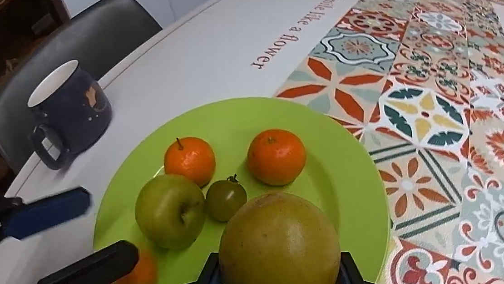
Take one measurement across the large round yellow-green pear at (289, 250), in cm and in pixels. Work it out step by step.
True span: about 4.6 cm
Edge pixels: (224, 280), (335, 229)
Span in pixels = sqrt((335 - 224)^2 + (280 - 229)^2) = 122 px
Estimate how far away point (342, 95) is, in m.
0.266
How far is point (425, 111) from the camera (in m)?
0.246
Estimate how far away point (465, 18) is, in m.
0.376
